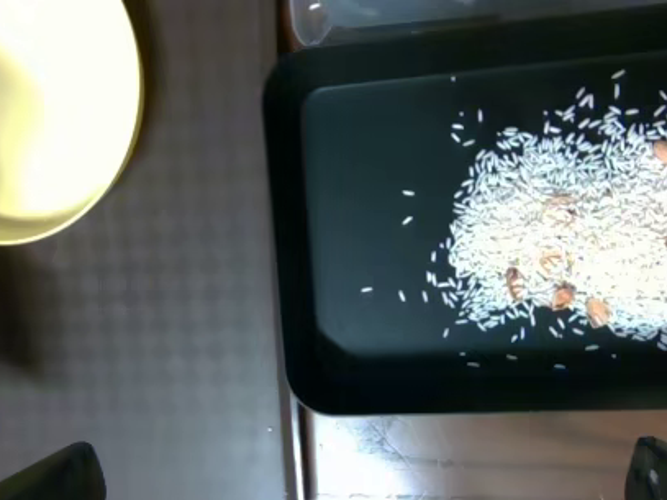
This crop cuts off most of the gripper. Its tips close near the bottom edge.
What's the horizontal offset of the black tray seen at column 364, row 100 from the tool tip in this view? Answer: Maybe 0.004 m right.
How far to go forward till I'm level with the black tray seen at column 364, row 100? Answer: The black tray seen at column 364, row 100: 0.239 m.
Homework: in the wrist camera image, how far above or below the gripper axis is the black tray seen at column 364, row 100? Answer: I'd say 0.046 m up.
